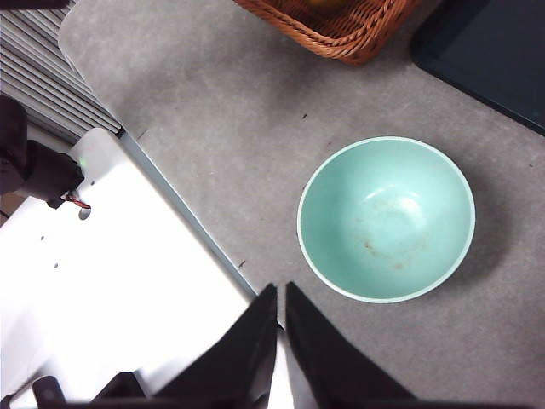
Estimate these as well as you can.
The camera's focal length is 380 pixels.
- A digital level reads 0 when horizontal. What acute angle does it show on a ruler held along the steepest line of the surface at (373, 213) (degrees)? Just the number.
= 8
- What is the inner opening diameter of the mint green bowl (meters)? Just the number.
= 0.12
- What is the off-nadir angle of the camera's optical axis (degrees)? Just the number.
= 30
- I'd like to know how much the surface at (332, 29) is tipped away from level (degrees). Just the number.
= 3
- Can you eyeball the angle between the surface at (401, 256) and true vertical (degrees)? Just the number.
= 76
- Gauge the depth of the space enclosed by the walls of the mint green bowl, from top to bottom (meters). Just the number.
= 0.05
